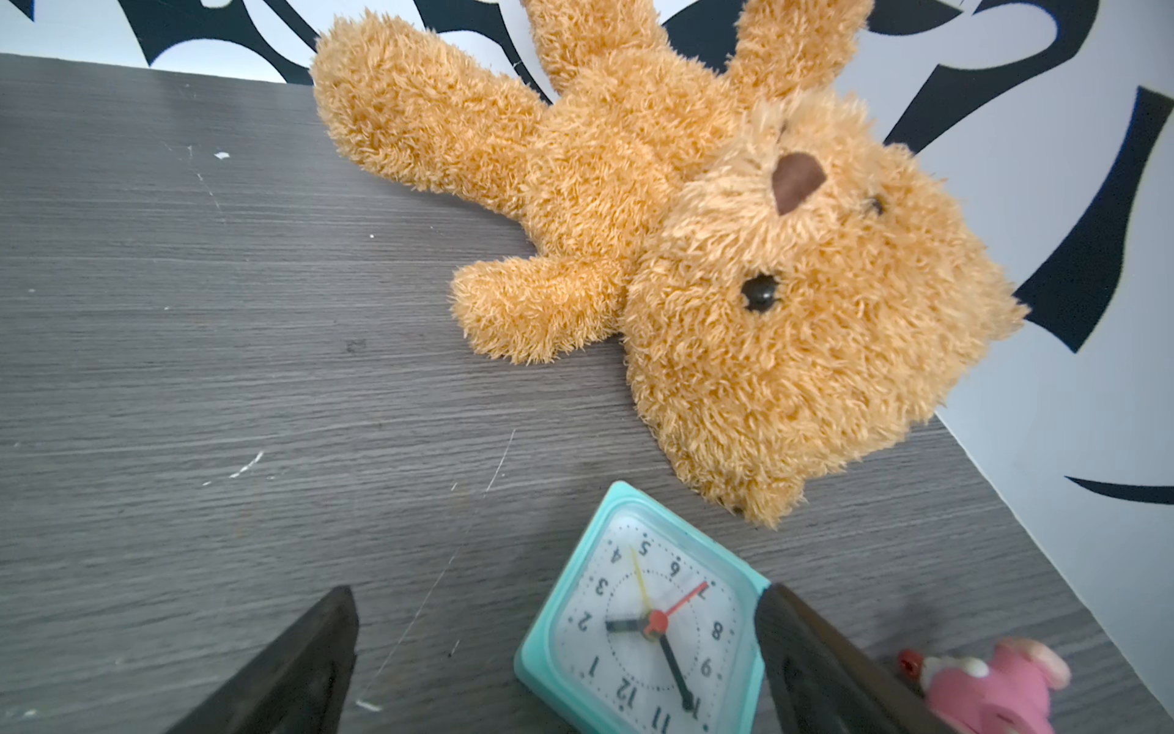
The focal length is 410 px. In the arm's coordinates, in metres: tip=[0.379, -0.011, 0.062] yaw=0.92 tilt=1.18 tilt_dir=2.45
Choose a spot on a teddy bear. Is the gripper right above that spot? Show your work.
Teddy bear: pixel (732, 254)
Going straight down, the gripper lands at: (558, 625)
Offset right in the image ≈ 0.049 m
Offset up in the image ≈ 0.090 m
Image right, in the arm's axes = (cos(yaw), sin(yaw)) = (cos(0.92), sin(0.92)) = (0.606, 0.796)
Image up, in the arm's axes = (-sin(yaw), cos(yaw)) = (-0.796, 0.606)
Move = offset right × image right + offset up × image up = 0.049 × (0.606, 0.796) + 0.090 × (-0.796, 0.606) = (-0.042, 0.094) m
New position = tip + move = (0.379, -0.011) + (-0.042, 0.094) = (0.337, 0.083) m
Distance to move = √((-0.042)² + 0.094²) = 0.103 m
Lined up (within 0.02 m)? 0.103 ≥ 0.02, so no
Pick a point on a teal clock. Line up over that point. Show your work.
Teal clock: pixel (649, 622)
Going straight down, the gripper lands at: (558, 625)
Offset right in the image ≈ 0.025 m
Offset up in the image ≈ 0.002 m
Image right, in the arm's axes = (cos(yaw), sin(yaw)) = (cos(0.92), sin(0.92)) = (0.606, 0.796)
Image up, in the arm's axes = (-sin(yaw), cos(yaw)) = (-0.796, 0.606)
Move = offset right × image right + offset up × image up = 0.025 × (0.606, 0.796) + 0.002 × (-0.796, 0.606) = (0.014, 0.021) m
New position = tip + move = (0.379, -0.011) + (0.014, 0.021) = (0.393, 0.010) m
Distance to move = √(0.014² + 0.021²) = 0.025 m
Lined up before the move (within 0.02 m)? 0.025 ≥ 0.02, so no
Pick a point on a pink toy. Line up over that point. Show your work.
Pink toy: pixel (992, 686)
Going straight down, the gripper lands at: (558, 625)
Offset right in the image ≈ 0.132 m
Offset up in the image ≈ -0.009 m
Image right, in the arm's axes = (cos(yaw), sin(yaw)) = (cos(0.92), sin(0.92)) = (0.606, 0.796)
Image up, in the arm's axes = (-sin(yaw), cos(yaw)) = (-0.796, 0.606)
Move = offset right × image right + offset up × image up = 0.132 × (0.606, 0.796) + (-0.009) × (-0.796, 0.606) = (0.087, 0.100) m
New position = tip + move = (0.379, -0.011) + (0.087, 0.100) = (0.466, 0.089) m
Distance to move = √(0.087² + 0.100²) = 0.133 m
Lined up before the move (within 0.02 m)? 0.133 ≥ 0.02, so no
